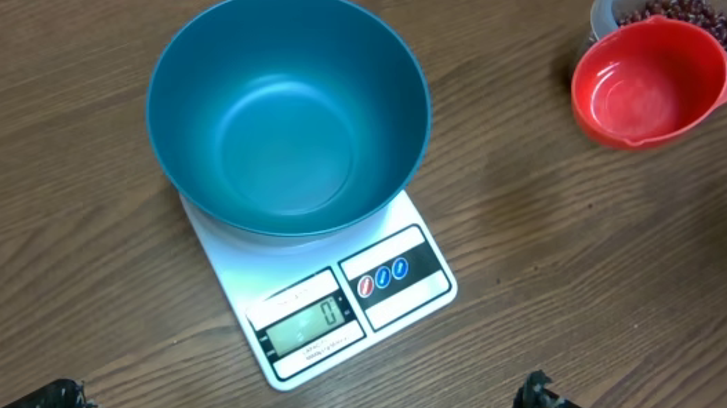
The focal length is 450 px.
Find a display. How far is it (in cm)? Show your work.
Location: (317, 320)
Edges: (273, 343), (339, 308)
Apparent size = sqrt((339 - 273)**2 + (343 - 308)**2) = 75 px
True size ~ 5.2 cm
Distance from the camera = focal length * true size / apparent size = 450 * 5.2 / 75 = 31.2 cm
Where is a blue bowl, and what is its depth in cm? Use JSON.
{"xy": [290, 110], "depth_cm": 33.4}
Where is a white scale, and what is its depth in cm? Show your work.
Location: (326, 292)
Edges: (228, 297), (415, 208)
Apparent size = sqrt((415 - 228)**2 + (297 - 208)**2) = 207 px
True size ~ 15.2 cm
Distance from the camera = focal length * true size / apparent size = 450 * 15.2 / 207 = 33.0 cm
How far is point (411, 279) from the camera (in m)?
0.33
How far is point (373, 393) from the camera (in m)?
0.32
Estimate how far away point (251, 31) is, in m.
0.30
